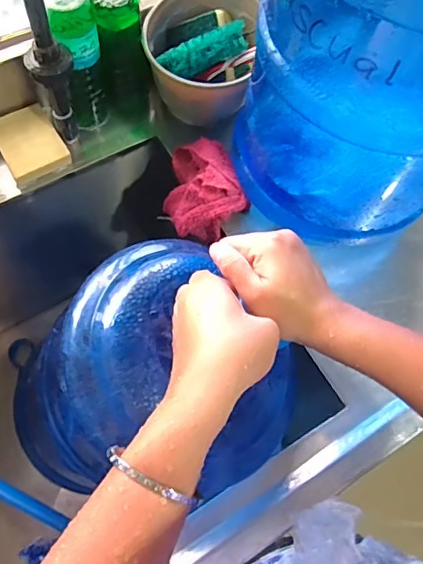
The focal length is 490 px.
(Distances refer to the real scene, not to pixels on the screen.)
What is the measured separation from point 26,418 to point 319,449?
38.1 cm

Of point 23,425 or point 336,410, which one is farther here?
point 23,425

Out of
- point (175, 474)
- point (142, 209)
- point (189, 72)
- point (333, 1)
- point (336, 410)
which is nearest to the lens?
point (175, 474)

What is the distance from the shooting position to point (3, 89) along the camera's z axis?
648 mm

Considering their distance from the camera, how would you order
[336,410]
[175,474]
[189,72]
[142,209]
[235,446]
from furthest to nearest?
1. [142,209]
2. [189,72]
3. [336,410]
4. [235,446]
5. [175,474]

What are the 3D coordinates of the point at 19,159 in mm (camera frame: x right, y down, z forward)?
(-247, -158, 609)

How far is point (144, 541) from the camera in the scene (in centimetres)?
26.9

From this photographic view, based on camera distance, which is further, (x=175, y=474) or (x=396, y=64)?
(x=396, y=64)

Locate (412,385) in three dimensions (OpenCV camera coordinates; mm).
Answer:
(139, 71, 354)

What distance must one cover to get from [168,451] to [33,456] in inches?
18.35

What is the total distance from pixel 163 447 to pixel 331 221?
0.366 meters

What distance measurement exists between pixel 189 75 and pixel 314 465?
481 millimetres

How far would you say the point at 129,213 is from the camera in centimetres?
93.4

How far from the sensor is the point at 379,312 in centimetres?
62.0

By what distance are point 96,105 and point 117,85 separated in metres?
0.039

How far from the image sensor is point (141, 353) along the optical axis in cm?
43.9

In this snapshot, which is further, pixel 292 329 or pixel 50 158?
pixel 50 158

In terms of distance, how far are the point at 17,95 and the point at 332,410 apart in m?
0.577

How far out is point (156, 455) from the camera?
10.98 inches

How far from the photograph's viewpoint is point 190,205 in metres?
0.602

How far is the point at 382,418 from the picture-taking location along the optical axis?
531 mm

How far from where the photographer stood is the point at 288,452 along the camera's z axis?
53.9 cm

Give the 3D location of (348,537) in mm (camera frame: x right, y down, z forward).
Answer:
(77, 144, 295)
